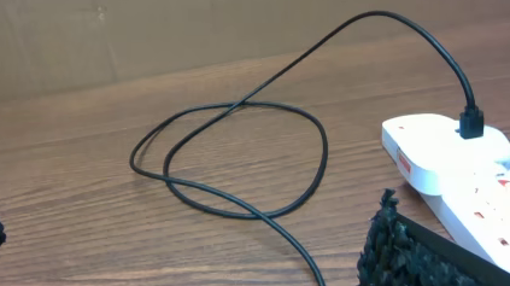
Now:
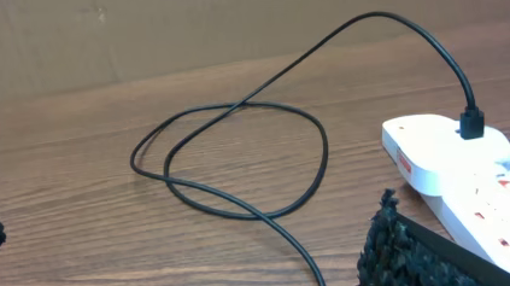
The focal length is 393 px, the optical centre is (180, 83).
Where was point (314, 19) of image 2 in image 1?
[313, 19]
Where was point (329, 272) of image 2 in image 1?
[329, 271]
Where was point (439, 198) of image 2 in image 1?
[439, 197]
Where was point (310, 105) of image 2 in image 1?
[310, 104]
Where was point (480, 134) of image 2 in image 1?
[479, 134]
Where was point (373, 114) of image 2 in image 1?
[372, 113]
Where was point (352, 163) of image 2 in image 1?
[352, 162]
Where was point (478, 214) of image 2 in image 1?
[477, 213]
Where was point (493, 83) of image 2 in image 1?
[493, 82]
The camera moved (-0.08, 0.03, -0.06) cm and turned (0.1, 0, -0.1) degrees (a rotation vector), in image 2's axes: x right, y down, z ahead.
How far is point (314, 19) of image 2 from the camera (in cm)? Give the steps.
Match in image 1: (313, 19)
Lens distortion: small
With the camera's turn undone = (313, 19) rotated by (-0.1, 0, 0.1) degrees = (313, 20)
Parallax in x = 313 − 314 = -1 px, too small to triangulate
Estimated depth ≈ 59.8 cm
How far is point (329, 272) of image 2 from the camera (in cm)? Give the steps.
Match in image 1: (329, 271)
Lens distortion: small
With the camera's turn undone = (329, 271) rotated by (-0.1, 0, 0.1) degrees = (329, 272)
Parallax in x = 329 − 329 = 0 px, too small to triangulate
Estimated depth ≈ 27.5 cm
